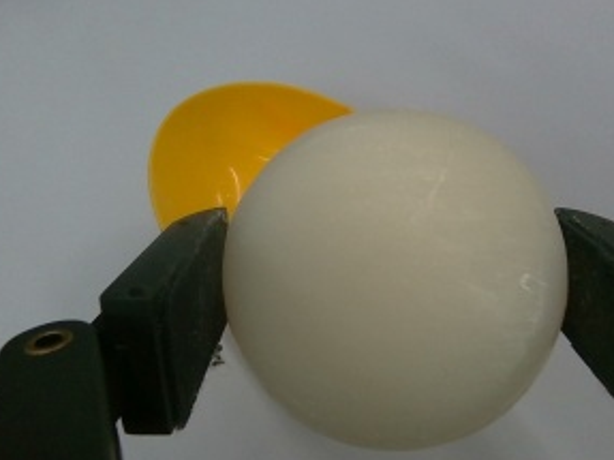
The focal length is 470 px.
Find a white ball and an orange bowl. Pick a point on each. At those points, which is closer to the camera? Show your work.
White ball: pixel (394, 279), depth ≈ 8.1 cm
Orange bowl: pixel (221, 150), depth ≈ 17.5 cm
Depths: 8.1 < 17.5
Answer: white ball
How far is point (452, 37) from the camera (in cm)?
23.1
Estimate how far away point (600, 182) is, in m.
0.191
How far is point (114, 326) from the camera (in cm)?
6.5
